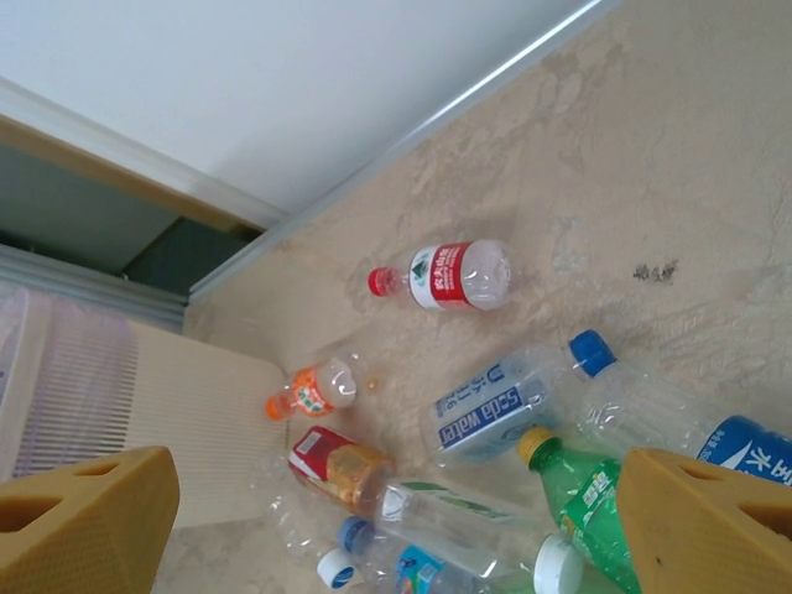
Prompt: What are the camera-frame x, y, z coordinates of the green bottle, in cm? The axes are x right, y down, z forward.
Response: (12.2, 12.2, 31.9)

